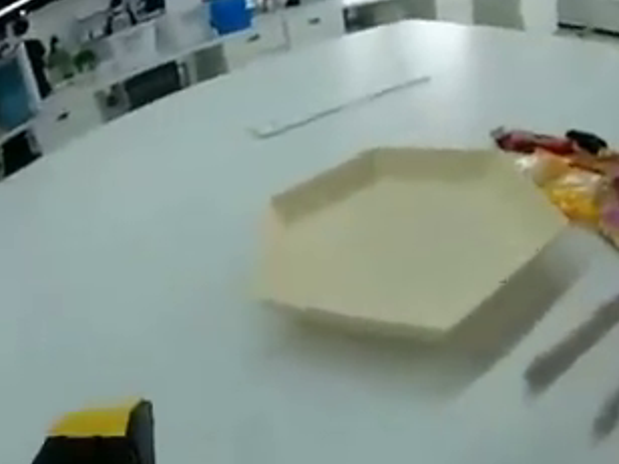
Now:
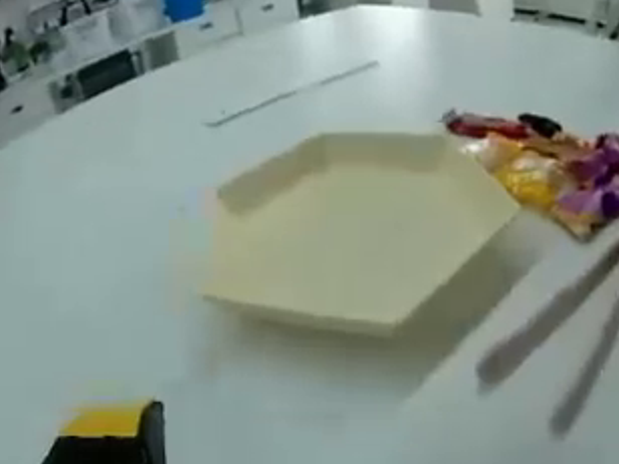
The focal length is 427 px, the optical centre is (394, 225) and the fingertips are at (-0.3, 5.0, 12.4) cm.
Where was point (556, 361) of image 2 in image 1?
[598, 371]
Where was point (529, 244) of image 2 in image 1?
[575, 256]
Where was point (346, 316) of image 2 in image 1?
[398, 321]
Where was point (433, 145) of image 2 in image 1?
[482, 160]
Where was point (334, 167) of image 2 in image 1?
[385, 180]
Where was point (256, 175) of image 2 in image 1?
[308, 186]
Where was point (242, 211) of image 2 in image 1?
[294, 221]
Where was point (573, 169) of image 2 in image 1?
[618, 185]
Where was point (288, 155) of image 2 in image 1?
[340, 168]
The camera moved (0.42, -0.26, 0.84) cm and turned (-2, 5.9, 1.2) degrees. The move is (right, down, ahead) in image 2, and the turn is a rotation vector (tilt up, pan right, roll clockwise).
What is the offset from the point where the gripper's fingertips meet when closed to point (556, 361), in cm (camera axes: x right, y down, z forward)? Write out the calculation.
In image 1: (598, 371)
Lens distortion: too large to triangulate
Depth by eye ≈ 20.3 cm
Right of the camera ≈ 8.4 cm
Down from the camera ≈ 7.1 cm
From the fingertips = (right, down, depth) - fingertips = (8.4, 7.1, 20.3) - (-0.3, 5.0, 12.4) = (8.7, 2.1, 7.9) cm
Between the fingers? no
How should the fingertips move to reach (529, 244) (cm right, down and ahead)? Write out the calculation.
In image 1: (575, 256)
Lens distortion: small
Without the rotation = (575, 256) rotated by (2, -5.9, -1.2) degrees = (525, 237)
Shift in y = 237 - 244 = -7 px, too small to triangulate
Depth by eye ≈ 28.0 cm
Right of the camera ≈ 9.2 cm
Down from the camera ≈ 1.3 cm
From the fingertips = (right, down, depth) - fingertips = (9.2, 1.3, 28.0) - (-0.3, 5.0, 12.4) = (9.5, -3.7, 15.6) cm
Between the fingers? no
